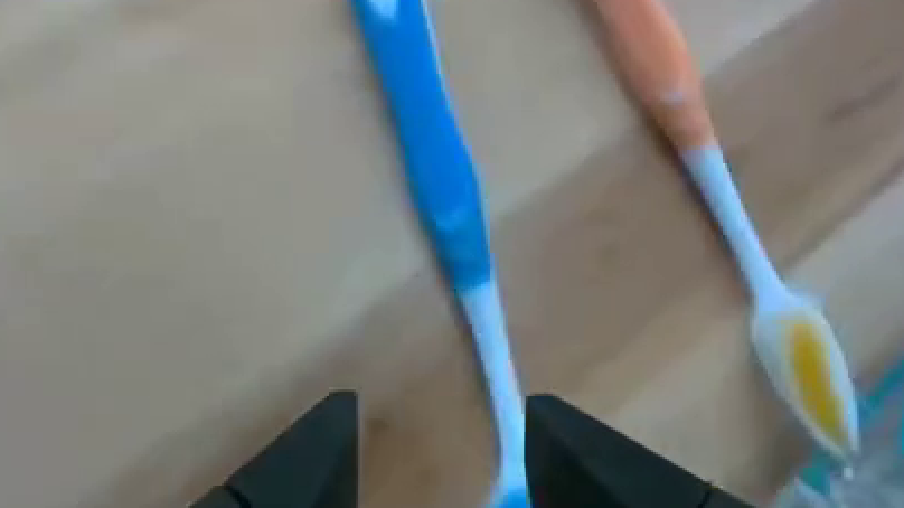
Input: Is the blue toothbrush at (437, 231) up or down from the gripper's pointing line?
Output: up
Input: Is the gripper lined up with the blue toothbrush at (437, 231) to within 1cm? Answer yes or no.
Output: no
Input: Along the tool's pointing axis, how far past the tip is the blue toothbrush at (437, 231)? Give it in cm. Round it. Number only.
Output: 3
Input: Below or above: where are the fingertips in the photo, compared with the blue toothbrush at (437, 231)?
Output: below
